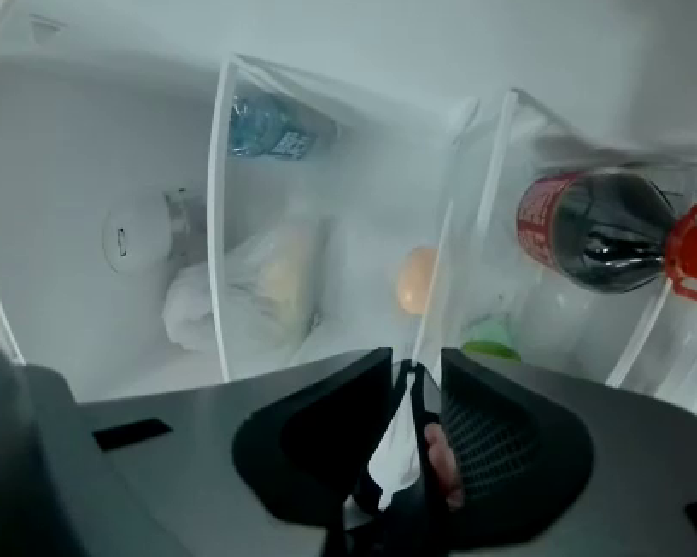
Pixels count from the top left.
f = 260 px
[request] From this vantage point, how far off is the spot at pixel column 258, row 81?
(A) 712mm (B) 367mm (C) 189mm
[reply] C
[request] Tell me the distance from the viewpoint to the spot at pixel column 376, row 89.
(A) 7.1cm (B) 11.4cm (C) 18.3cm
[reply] C
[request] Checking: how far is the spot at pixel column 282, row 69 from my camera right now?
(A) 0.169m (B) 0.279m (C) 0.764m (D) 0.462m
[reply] A
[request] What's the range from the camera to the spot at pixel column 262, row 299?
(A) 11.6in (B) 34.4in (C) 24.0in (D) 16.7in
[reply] D
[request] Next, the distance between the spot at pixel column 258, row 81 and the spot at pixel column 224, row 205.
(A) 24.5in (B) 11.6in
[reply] B
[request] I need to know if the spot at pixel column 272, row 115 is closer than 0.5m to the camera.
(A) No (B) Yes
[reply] B
